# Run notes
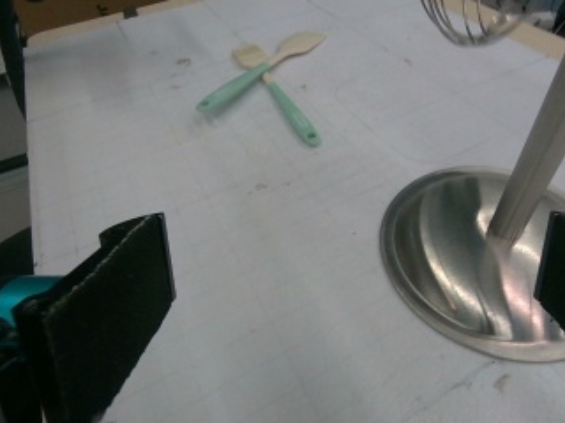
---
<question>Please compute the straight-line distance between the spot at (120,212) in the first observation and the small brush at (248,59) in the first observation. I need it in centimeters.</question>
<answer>22.9 centimetres</answer>
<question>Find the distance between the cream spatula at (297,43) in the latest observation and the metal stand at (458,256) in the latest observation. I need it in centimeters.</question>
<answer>33.0 centimetres</answer>
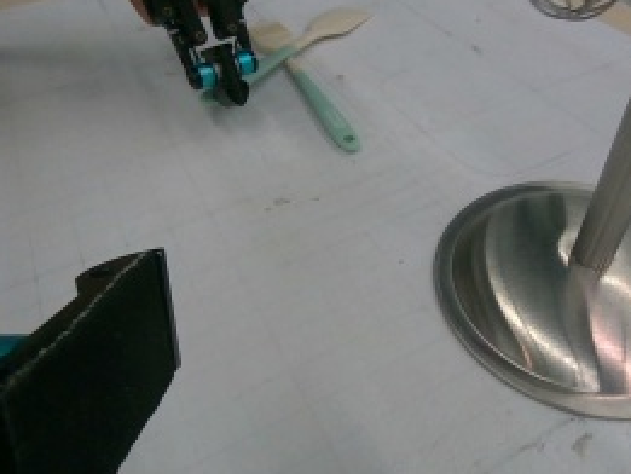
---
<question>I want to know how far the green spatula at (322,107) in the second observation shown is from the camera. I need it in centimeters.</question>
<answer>37.0 centimetres</answer>
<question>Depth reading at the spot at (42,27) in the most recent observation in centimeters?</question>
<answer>51.5 centimetres</answer>
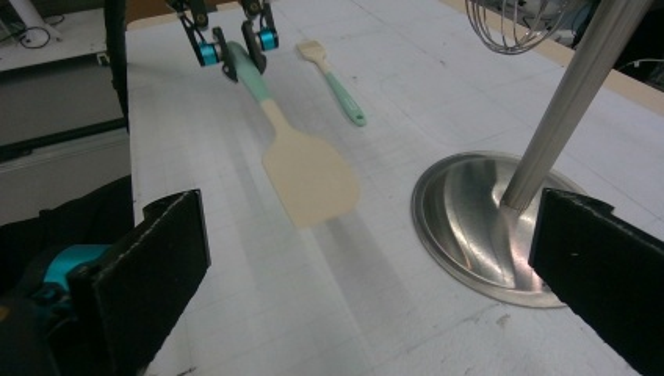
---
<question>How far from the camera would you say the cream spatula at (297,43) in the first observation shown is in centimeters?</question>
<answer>45.1 centimetres</answer>
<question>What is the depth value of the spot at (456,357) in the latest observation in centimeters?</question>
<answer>19.7 centimetres</answer>
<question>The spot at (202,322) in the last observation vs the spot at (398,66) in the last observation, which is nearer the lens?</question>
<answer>The spot at (202,322) in the last observation</answer>
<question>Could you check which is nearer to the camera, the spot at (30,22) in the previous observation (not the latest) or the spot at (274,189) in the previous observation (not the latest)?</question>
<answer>The spot at (274,189) in the previous observation (not the latest)</answer>
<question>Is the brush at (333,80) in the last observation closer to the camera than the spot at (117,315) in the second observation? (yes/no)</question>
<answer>No</answer>
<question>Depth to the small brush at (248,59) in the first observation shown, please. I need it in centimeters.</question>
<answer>42.6 centimetres</answer>
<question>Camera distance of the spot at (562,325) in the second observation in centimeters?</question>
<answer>23.0 centimetres</answer>
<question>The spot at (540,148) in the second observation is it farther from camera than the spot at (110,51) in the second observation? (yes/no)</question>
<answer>No</answer>
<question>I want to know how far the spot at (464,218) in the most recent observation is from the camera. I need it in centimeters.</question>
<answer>26.0 centimetres</answer>
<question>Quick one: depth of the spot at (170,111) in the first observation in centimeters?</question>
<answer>38.1 centimetres</answer>
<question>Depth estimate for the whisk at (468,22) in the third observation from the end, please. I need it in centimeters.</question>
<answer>44.5 centimetres</answer>
